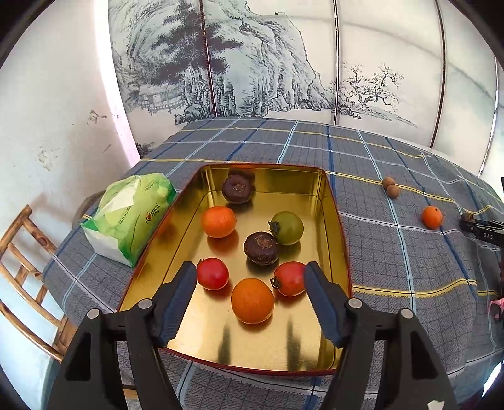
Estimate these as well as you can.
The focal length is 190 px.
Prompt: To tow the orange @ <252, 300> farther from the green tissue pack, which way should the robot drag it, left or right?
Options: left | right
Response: right

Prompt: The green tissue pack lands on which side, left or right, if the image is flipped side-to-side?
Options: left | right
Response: right

